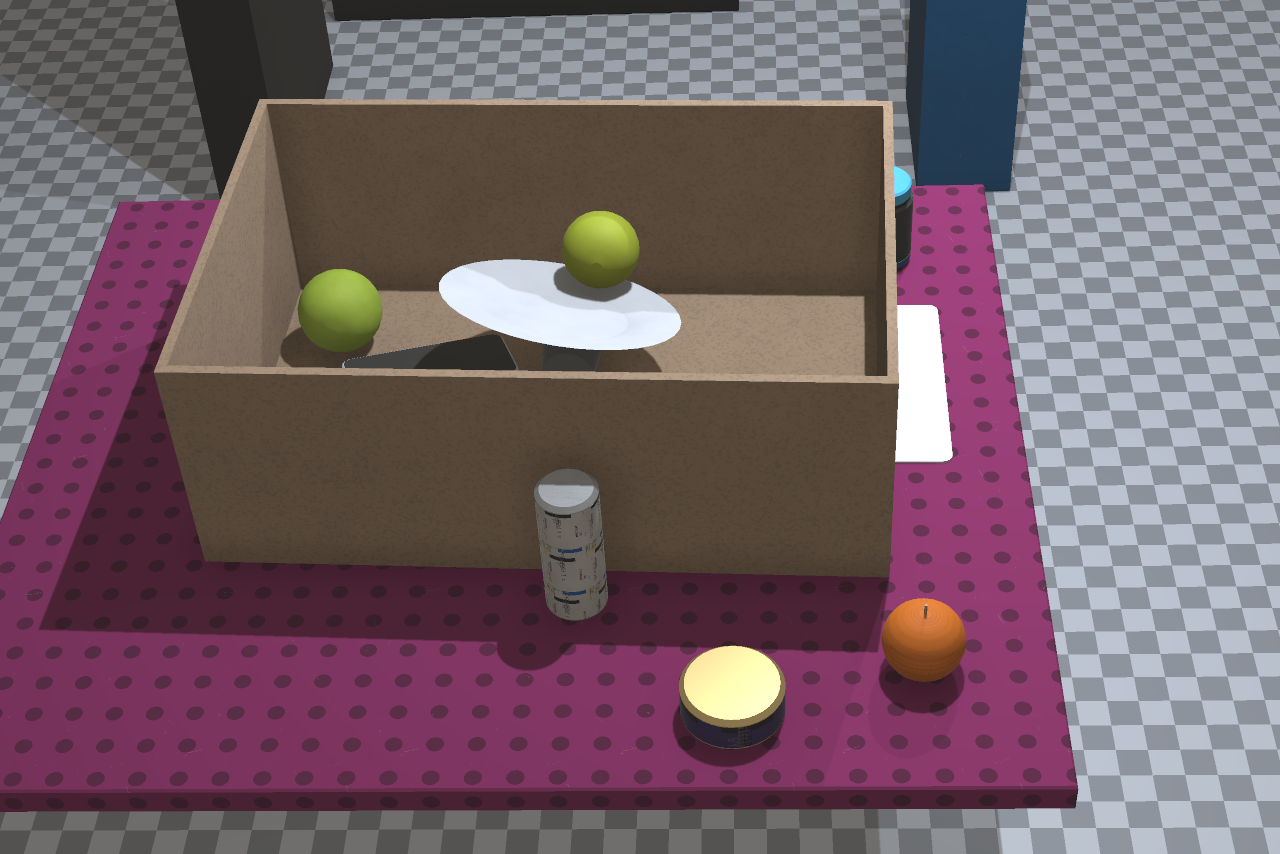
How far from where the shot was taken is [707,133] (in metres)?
1.936

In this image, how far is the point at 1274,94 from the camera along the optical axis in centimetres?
341.3

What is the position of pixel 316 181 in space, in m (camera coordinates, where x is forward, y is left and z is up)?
(2.009, 0.317, 0.240)

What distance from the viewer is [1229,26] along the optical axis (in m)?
3.575

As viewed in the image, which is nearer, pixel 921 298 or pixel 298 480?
pixel 298 480

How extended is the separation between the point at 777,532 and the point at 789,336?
0.321 meters

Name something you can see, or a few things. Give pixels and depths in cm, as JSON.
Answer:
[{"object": "can", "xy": [571, 543], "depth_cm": 167.2}]

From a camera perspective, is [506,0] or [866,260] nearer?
[866,260]

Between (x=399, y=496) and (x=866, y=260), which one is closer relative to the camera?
(x=399, y=496)

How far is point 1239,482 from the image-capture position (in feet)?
8.986

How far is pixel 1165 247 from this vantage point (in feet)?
10.244

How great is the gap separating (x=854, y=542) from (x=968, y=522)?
0.129 m

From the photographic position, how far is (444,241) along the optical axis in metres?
2.047

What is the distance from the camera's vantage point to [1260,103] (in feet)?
11.141

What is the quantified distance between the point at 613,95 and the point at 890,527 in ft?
6.299

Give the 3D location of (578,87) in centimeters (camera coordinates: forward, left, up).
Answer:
(353.0, 10.6, 58.4)

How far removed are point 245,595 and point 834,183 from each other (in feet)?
2.215

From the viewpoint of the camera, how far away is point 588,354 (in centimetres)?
191.6
